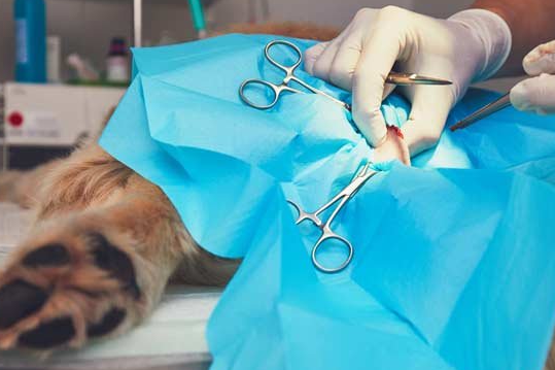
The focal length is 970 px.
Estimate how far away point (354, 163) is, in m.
0.779
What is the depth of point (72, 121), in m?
1.621
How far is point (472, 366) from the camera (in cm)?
60.1
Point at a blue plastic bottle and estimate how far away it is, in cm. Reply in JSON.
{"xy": [30, 32], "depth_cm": 170.5}
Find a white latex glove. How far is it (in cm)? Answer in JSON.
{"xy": [412, 55], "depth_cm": 88.1}
